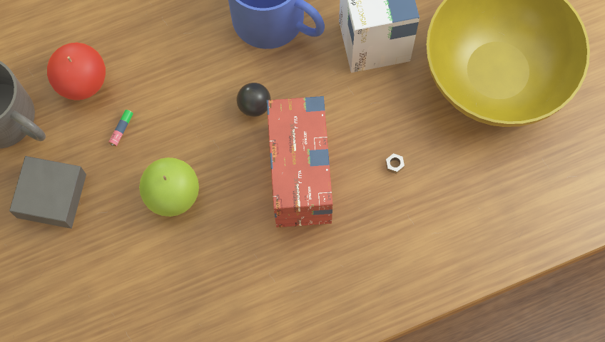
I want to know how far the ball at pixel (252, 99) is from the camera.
1.21 meters
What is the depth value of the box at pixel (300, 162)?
1.14 meters
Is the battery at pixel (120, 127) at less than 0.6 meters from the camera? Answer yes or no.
No
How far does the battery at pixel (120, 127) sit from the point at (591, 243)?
0.55 meters
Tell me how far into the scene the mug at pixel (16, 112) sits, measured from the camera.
1.18 meters
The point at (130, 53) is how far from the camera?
1.27 meters
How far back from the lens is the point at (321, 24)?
1.20 meters
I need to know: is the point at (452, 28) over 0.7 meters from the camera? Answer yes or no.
Yes
